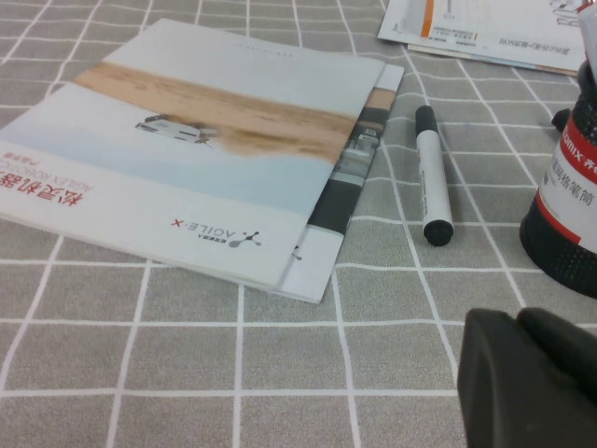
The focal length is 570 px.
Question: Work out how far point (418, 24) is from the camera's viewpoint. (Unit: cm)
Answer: 52.3 centimeters

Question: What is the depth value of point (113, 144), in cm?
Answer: 37.3 centimeters

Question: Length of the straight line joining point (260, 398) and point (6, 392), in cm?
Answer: 10.8 centimeters

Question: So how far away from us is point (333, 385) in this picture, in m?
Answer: 0.240 meters

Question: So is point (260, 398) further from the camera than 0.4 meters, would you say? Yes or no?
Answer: no

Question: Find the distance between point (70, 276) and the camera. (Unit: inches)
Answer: 11.5 inches

